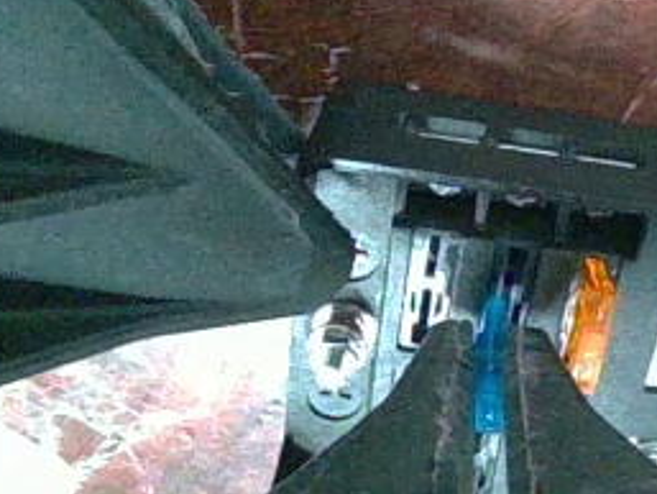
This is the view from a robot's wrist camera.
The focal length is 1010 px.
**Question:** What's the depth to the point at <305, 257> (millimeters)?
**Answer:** 138

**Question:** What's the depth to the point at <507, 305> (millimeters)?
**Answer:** 153

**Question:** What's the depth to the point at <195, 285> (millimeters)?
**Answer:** 135

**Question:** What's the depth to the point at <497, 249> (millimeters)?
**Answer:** 151

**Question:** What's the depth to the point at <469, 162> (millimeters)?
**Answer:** 141

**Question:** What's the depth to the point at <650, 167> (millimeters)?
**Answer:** 145

